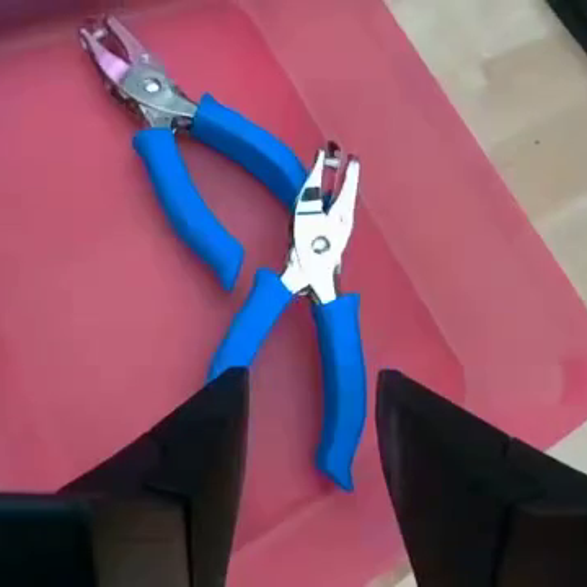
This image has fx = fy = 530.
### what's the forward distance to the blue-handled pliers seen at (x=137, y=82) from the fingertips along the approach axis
Around 5.8 in to go.

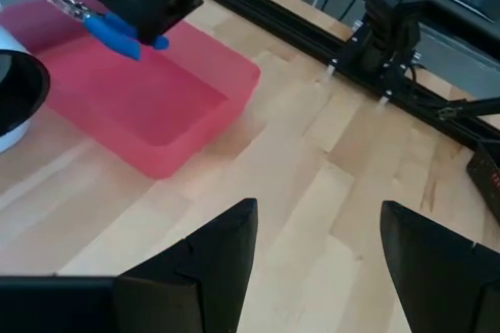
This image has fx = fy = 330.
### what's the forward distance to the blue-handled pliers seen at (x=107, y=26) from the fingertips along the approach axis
Around 9.4 in to go.

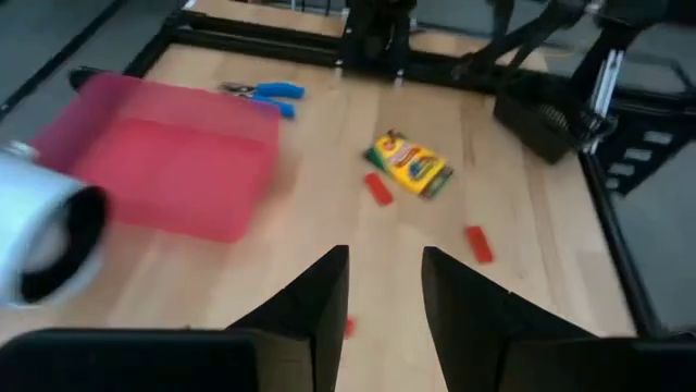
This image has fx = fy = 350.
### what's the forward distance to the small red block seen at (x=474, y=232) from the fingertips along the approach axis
Around 12.3 in to go.

